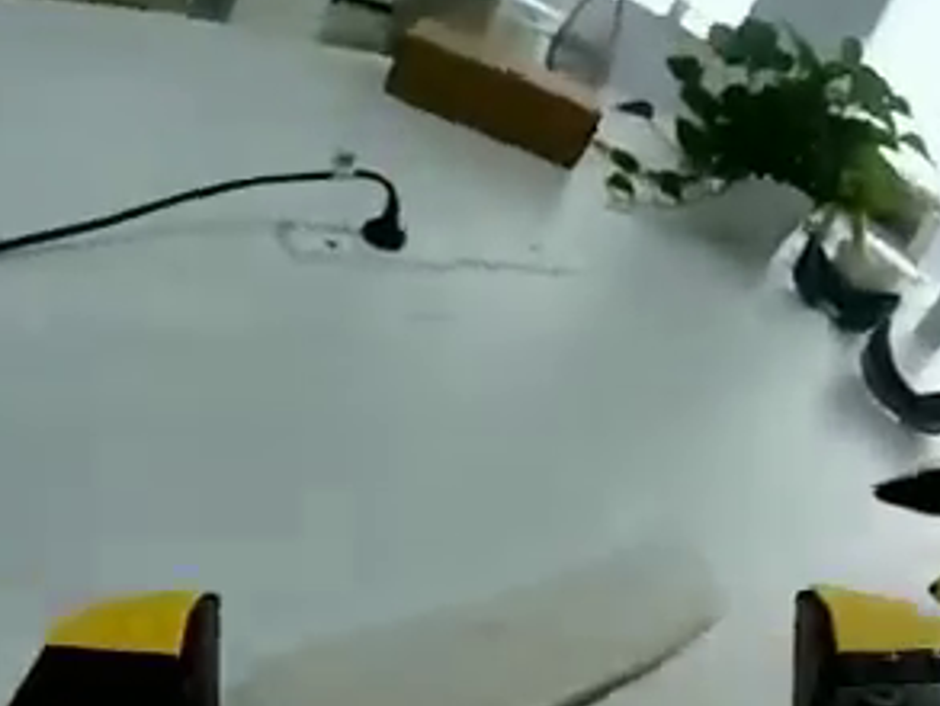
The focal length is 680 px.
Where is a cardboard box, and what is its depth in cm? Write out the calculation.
Pixel: (453, 75)
Endpoints: (400, 51), (596, 131)
Size in pixels = √((596 - 400)² + (131 - 51)²) = 212 px
Physical size ≈ 29.5 cm
Depth = focal length × physical size / size in pixels = 680 × 29.5 / 212 = 94.6 cm
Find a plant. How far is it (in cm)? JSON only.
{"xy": [797, 120], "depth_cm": 90.7}
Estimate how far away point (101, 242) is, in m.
0.393
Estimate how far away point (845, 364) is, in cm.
79.4
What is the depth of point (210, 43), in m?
0.803
